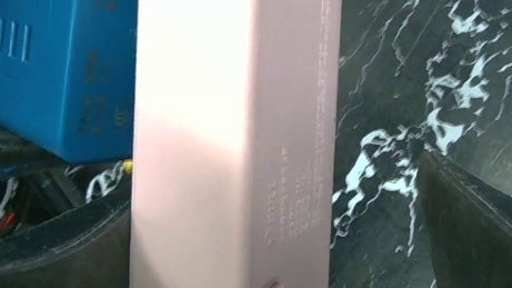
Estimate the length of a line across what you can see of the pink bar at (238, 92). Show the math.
Real size ≈ 4.1 cm
Opposite edges: (137, 89), (334, 96)
Size in pixels = √((334 - 137)² + (96 - 89)²) = 197 px
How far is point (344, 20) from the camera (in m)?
0.401
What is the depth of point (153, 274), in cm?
9.2
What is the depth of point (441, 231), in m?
0.123
